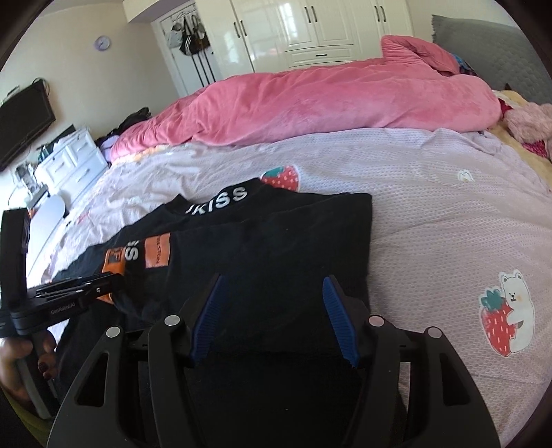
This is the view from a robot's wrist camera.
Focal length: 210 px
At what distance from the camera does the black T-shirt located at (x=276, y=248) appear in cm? 20.5 cm
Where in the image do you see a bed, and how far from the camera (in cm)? (x=431, y=214), 18.8 cm
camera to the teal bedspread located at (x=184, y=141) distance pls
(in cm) I can't see the teal bedspread here.
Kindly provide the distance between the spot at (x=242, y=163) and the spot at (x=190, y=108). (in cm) 36.4 cm
